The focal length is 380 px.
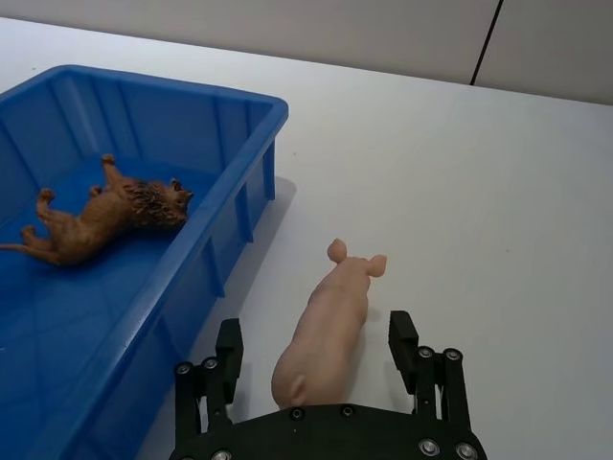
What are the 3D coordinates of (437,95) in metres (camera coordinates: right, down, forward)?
(0.154, -0.158, 0.438)

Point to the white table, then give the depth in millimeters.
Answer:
[498,193], 321 millimeters

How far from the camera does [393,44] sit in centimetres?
45.9

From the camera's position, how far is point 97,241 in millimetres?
234

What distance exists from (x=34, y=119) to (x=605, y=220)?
0.437m

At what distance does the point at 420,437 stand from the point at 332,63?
0.477 m

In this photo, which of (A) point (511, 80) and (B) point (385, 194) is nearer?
(B) point (385, 194)

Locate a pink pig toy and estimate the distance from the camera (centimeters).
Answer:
(329,315), 17.3 centimeters

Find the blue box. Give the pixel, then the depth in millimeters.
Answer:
(163, 80), 265 millimeters

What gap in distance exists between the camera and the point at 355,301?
18.2cm

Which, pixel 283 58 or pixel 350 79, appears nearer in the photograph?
pixel 350 79

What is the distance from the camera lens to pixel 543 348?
0.221 meters

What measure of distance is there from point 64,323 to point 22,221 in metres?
0.093

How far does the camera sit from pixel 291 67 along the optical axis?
0.471 meters

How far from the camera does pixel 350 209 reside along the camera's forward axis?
29.9 cm

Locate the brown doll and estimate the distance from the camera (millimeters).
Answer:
(101, 218), 236 millimeters

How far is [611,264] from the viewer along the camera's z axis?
0.270 meters

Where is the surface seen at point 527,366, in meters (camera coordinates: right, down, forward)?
(0.127, 0.078, 0.213)

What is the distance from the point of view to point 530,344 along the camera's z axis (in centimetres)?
22.3

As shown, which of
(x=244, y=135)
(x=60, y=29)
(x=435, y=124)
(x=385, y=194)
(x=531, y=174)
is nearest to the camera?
(x=244, y=135)

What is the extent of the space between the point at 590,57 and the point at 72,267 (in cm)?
54.4
